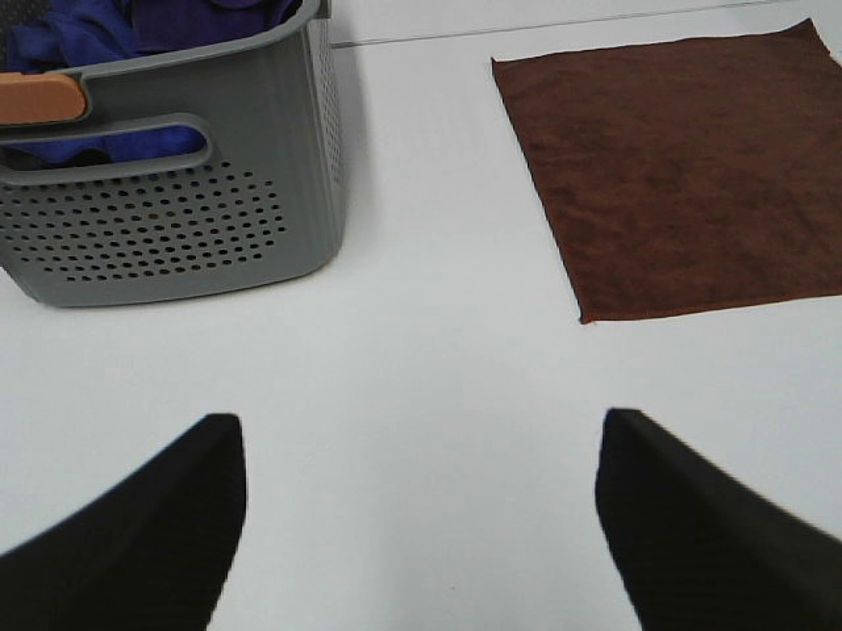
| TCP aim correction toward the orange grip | Left 17.7 centimeters, up 4.7 centimeters. |
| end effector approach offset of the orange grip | 22.6 centimeters. |
